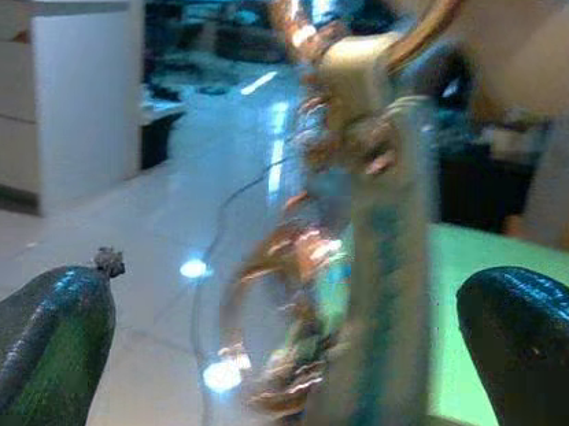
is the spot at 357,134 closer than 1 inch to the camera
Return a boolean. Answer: false
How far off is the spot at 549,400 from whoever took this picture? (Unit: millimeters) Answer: around 78 millimeters
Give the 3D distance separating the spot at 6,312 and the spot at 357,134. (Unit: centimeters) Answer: around 5.4 centimeters
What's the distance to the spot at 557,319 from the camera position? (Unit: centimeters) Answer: around 7.7 centimeters
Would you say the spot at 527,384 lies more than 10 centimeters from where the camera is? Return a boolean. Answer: false
